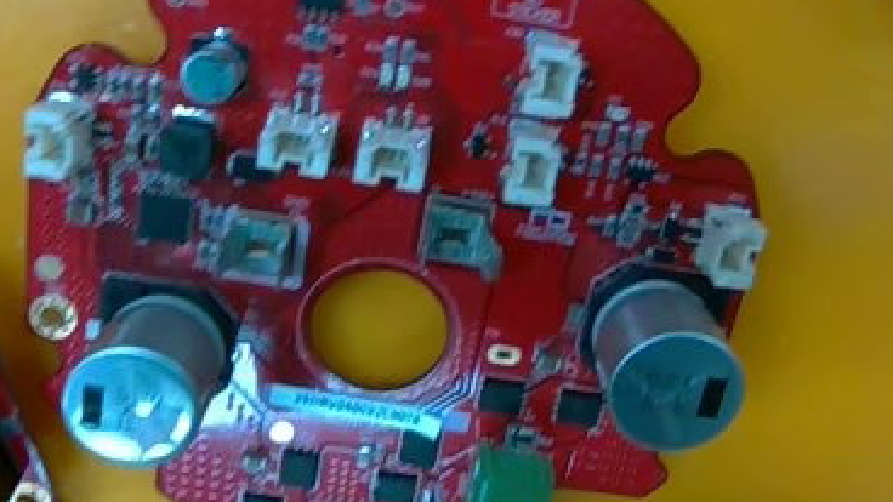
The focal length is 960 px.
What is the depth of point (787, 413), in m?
0.14
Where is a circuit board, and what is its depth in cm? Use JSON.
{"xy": [384, 243], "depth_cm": 12.0}
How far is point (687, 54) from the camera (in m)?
0.11
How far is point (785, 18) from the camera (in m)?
0.13
